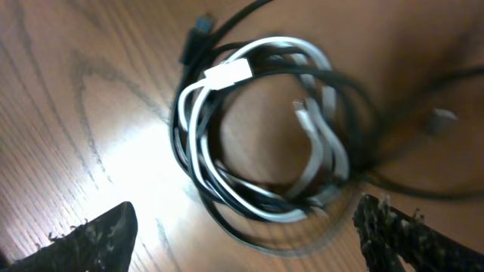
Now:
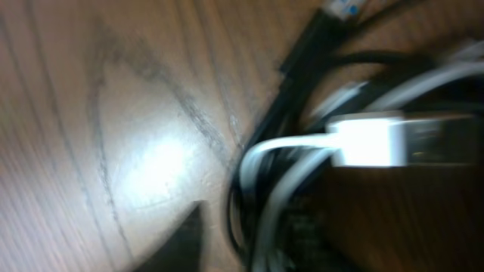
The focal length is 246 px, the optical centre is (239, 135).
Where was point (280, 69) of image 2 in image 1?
[180, 61]
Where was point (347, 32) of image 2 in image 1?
[211, 37]
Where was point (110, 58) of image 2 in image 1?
[86, 72]
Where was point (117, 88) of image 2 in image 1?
[93, 89]
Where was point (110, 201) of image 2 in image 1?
[98, 160]
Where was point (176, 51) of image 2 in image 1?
[124, 62]
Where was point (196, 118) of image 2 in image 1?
[143, 97]
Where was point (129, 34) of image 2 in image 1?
[95, 57]
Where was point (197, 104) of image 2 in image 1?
[142, 89]
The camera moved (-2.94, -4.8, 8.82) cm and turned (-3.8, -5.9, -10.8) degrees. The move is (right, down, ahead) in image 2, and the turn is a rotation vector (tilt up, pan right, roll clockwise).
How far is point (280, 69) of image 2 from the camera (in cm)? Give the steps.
Same point in image 1: (180, 61)
Lens distortion: small
With the camera's turn undone = (180, 61) rotated by (3.8, 5.9, 10.8) degrees = (221, 37)
Shift in x = 221 - 280 = -59 px
Pixels from centre = 221 - 239 = -18 px
Depth = (focal length * move right - pixels from centre * move ahead) / shift = (246 * (-2.94) - (-18) * 8.82) / (-59) = (-723.24 - (-158.76)) / (-59) = -564.48 / (-59) = 9.6 cm
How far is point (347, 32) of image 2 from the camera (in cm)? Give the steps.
Same point in image 1: (211, 37)
Lens distortion: small
With the camera's turn undone = (211, 37) rotated by (3.8, 5.9, 10.8) degrees = (257, 17)
Shift in x = 257 - 347 = -90 px
Pixels from centre = 257 - 239 = 18 px
Depth = (focal length * move right - pixels from centre * move ahead) / shift = (246 * (-2.94) - 18 * 8.82) / (-90) = (-723.24 - 158.76) / (-90) = -882 / (-90) = 9.8 cm
